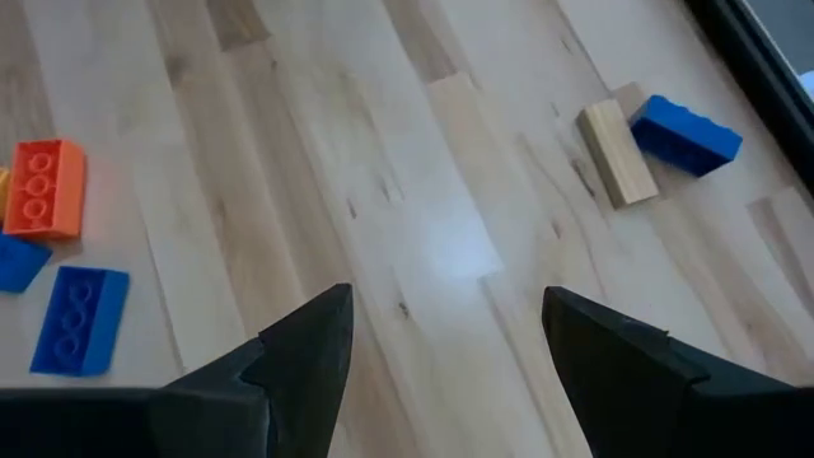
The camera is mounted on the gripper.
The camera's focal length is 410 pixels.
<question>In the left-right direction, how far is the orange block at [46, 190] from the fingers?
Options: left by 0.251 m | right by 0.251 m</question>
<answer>left by 0.251 m</answer>
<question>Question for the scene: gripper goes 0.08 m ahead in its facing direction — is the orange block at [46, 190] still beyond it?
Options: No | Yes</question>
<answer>Yes</answer>
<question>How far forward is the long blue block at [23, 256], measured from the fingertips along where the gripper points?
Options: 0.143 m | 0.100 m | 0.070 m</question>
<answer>0.143 m</answer>
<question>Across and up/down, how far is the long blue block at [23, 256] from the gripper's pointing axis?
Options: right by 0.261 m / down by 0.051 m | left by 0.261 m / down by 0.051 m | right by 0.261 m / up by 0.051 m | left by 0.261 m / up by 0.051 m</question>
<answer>left by 0.261 m / down by 0.051 m</answer>
